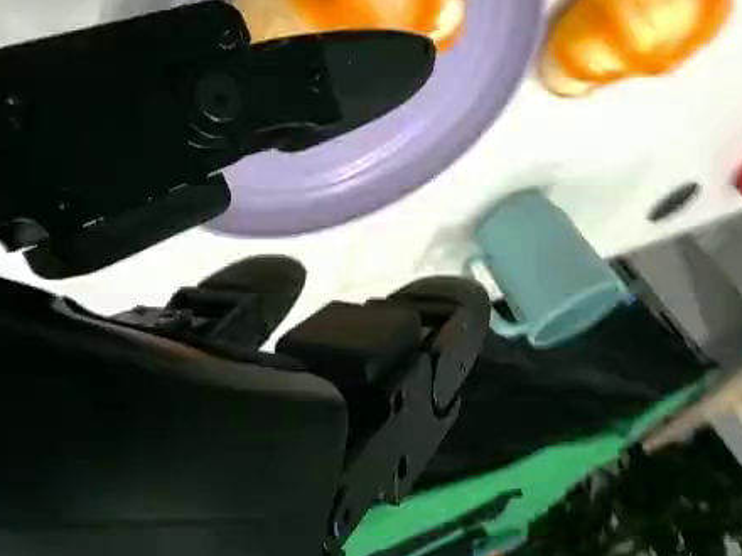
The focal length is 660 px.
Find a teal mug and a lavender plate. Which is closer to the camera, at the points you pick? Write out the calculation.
Teal mug: pixel (538, 265), depth ≈ 45.7 cm
Lavender plate: pixel (486, 90), depth ≈ 34.4 cm
Comparison: 34.4 < 45.7
Closer: lavender plate
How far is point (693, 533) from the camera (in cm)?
371.5
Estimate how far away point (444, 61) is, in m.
0.33
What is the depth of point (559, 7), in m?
0.34
